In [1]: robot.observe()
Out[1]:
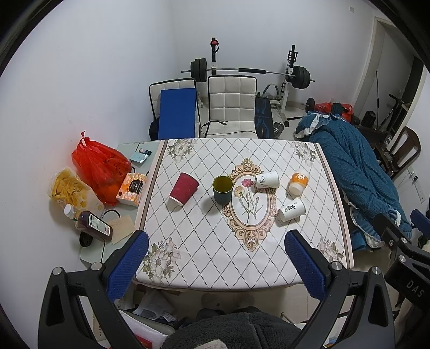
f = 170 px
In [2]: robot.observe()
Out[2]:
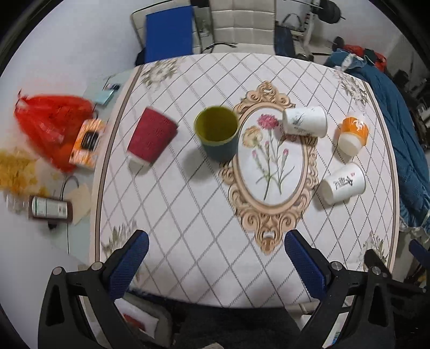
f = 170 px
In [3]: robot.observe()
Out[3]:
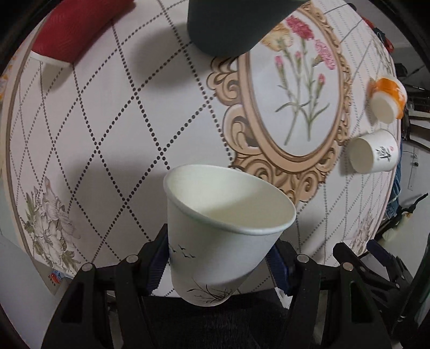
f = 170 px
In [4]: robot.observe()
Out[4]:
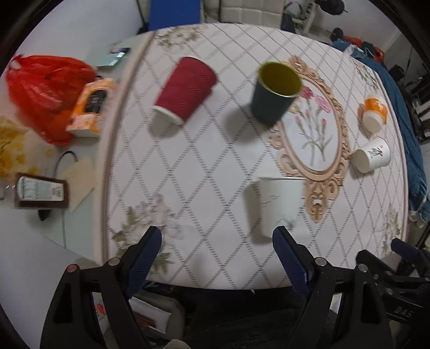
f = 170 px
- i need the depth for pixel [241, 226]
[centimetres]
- 26.9 cm.
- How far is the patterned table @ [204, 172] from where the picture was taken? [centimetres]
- 28.2 cm.
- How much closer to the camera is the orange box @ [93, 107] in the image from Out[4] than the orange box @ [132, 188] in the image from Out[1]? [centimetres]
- 37.1 cm.
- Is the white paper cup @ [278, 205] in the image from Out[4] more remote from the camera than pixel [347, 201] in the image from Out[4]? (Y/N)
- N.
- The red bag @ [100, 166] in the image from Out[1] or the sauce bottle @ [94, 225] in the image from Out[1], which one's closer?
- The sauce bottle.
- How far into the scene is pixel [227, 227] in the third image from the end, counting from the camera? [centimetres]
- 31.2 cm.
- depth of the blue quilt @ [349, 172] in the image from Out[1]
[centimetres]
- 110.1 cm.
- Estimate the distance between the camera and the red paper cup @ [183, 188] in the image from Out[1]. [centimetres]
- 60.2 cm.
